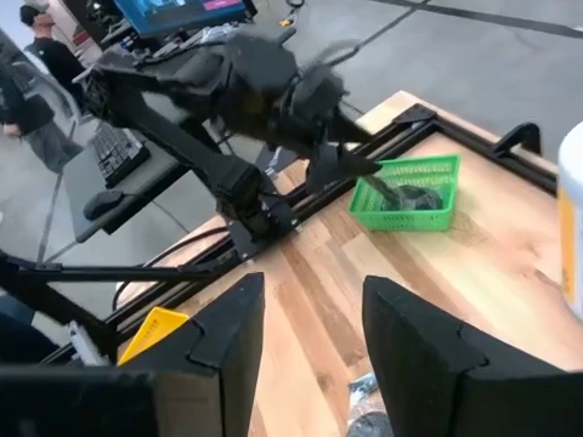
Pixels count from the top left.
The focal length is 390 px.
Out of the spot at pixel [286, 336] and the spot at pixel [84, 257], which is closer in?
(A) the spot at pixel [286, 336]
(B) the spot at pixel [84, 257]
A
Give me the direct distance from the spot at pixel [324, 171] to the spot at pixel [403, 37].
(A) 283.4 centimetres
(B) 443.5 centimetres
(C) 693.9 centimetres
(D) 181.1 centimetres
A
Calculate the distance from the spot at pixel [286, 336] to the spot at pixel [84, 257].
(A) 240.6 centimetres
(B) 130.8 centimetres
A
whether the spot at pixel [252, 123] is farther from the viewer than the spot at pixel [211, 308]
(A) Yes
(B) No
A
Please identify which of the spot at pixel [324, 171] and the spot at pixel [403, 37] is nearest the camera.
(A) the spot at pixel [324, 171]
(B) the spot at pixel [403, 37]
A
Is the spot at pixel [401, 80] less than 320 centimetres away from where the picture was taken?
(A) Yes
(B) No
A
